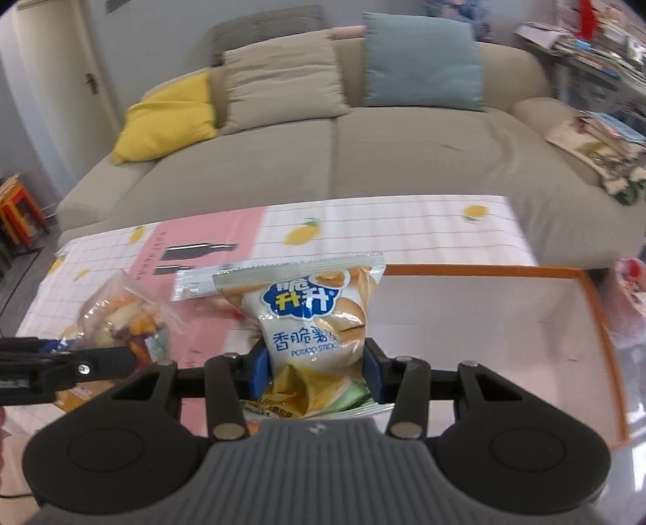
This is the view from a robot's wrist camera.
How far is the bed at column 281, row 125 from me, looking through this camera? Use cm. can't see any bed
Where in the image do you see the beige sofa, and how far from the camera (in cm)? column 343, row 154, 74.4 cm
